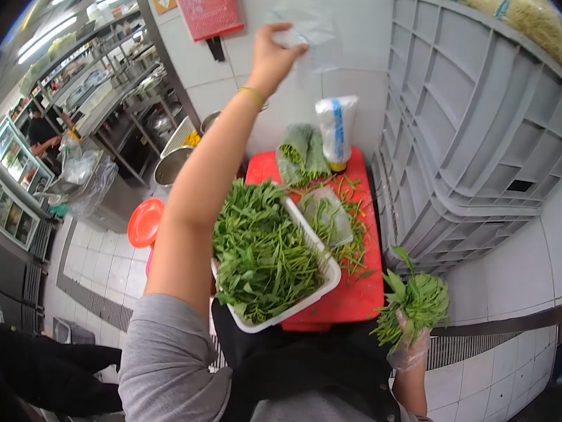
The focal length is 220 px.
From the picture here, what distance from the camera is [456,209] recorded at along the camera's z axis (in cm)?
28.3

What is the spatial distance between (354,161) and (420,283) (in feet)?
2.053

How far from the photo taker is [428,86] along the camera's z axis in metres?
0.283

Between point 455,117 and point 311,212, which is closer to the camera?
point 455,117

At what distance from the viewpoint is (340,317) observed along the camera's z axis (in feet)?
1.840

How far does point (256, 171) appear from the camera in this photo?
2.847 feet

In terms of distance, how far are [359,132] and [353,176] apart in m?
0.222

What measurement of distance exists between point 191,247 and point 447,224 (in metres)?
0.450

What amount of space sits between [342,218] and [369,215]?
10.4cm

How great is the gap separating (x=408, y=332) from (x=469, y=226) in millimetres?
283

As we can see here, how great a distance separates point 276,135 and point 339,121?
43.0 cm

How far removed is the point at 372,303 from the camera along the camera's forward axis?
564mm

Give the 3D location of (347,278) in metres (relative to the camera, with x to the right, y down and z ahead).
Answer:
(0.199, 0.203, 0.611)

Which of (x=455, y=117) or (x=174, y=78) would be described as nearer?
(x=455, y=117)

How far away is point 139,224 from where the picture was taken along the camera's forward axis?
0.583 meters

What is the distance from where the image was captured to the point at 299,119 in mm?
916

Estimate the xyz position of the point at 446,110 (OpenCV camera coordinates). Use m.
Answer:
(0.264, -0.167, 0.246)

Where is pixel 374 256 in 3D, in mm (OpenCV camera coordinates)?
(294, 143, 628)

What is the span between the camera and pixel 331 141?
0.635 m

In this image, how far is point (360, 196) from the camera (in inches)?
28.92
